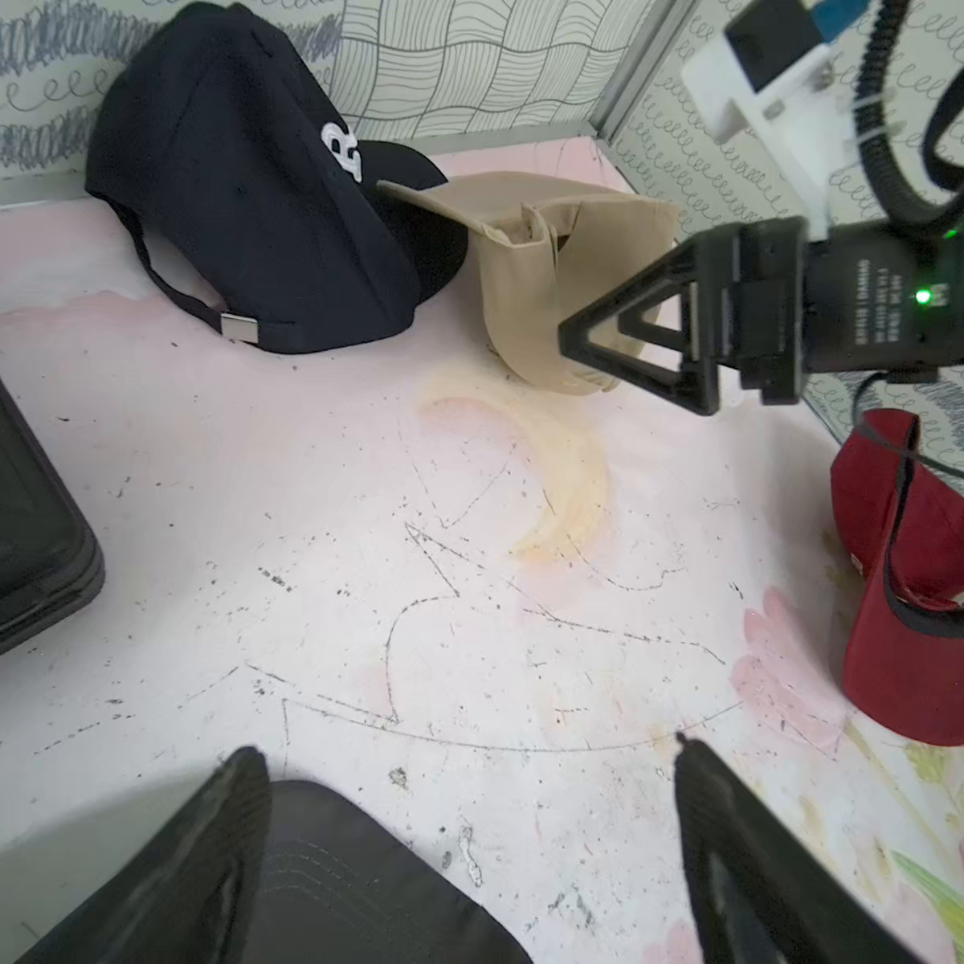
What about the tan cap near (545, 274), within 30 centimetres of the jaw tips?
yes
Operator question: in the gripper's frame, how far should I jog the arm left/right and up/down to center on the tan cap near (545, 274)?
3.9 centimetres right, 4.4 centimetres up
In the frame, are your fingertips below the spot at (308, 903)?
no
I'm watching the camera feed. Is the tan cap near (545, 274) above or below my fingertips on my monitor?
above
